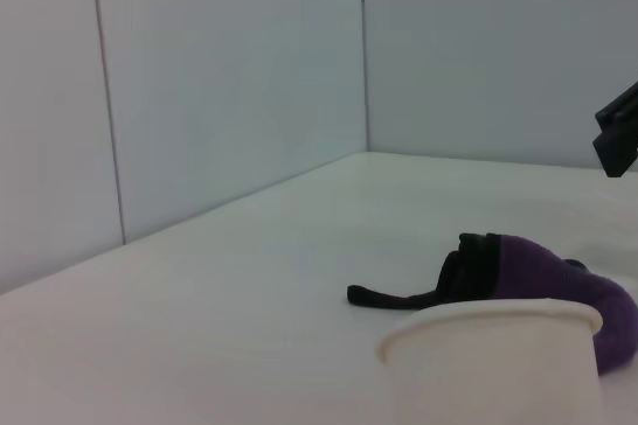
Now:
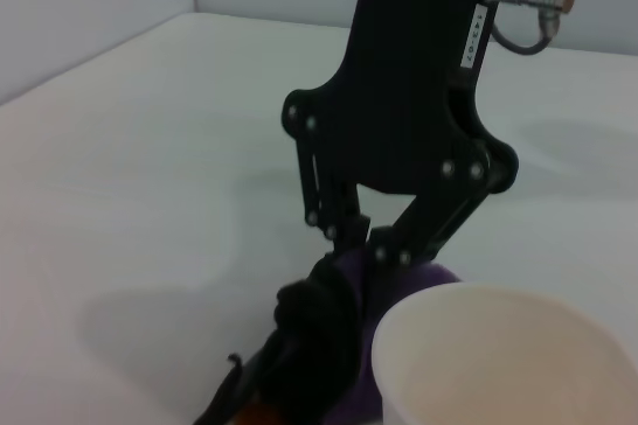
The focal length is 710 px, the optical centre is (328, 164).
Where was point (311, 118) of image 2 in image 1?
moved
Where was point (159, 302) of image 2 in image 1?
[286, 391]
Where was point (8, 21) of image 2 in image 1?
[196, 147]
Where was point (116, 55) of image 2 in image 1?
[289, 185]
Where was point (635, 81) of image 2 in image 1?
out of view
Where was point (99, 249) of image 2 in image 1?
[240, 340]
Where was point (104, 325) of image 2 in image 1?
[230, 406]
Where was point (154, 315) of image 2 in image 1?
[279, 402]
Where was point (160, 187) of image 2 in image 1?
[307, 291]
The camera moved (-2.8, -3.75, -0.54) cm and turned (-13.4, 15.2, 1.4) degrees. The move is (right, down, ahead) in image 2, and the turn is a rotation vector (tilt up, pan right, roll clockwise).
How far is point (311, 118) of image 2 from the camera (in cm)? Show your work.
In image 1: it moved, so can't triangulate
Depth ≈ 27.1 cm
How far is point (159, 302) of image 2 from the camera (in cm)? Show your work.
In image 1: (286, 391)
Lens distortion: small
Corrected for the turn = (286, 391) rotated by (13.4, -15.2, -1.4) degrees = (99, 227)
Shift in y = 227 − 302 = -75 px
Pixels from centre = 227 − 164 = 63 px
Depth = (focal length × move down − pixels from centre × move ahead) / shift = (710 × (-3.75) − 63 × (-0.54)) / (-75) = (-2662.5 − (-34.02)) / (-75) = -2628.48 / (-75) = 35.0 cm
